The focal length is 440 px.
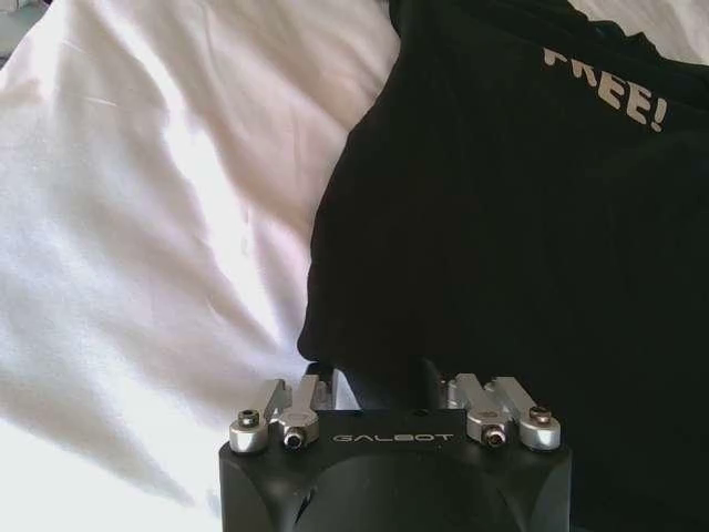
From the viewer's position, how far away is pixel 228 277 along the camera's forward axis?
21.5 cm

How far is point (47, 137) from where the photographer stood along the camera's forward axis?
0.209m

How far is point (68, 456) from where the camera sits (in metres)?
0.165

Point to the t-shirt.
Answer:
(522, 245)

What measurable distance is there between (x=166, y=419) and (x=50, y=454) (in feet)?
0.135

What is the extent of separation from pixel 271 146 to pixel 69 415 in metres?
0.169

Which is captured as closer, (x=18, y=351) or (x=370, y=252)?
(x=18, y=351)

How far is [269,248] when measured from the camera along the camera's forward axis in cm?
22.7

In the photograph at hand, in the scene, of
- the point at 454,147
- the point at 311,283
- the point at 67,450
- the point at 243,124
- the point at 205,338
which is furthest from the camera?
the point at 454,147

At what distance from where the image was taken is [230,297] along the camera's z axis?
21.1cm

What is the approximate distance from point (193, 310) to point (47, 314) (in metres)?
0.057

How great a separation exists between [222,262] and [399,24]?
267mm

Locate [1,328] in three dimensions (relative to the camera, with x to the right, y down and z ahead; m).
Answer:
(-0.139, 0.022, 0.169)

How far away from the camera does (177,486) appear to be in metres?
0.177

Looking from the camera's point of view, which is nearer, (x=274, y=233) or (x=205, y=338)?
(x=205, y=338)

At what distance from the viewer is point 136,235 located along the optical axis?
0.669ft

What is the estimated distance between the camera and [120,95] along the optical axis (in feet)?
0.772

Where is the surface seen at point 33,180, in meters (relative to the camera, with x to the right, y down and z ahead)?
(-0.147, -0.042, 0.197)
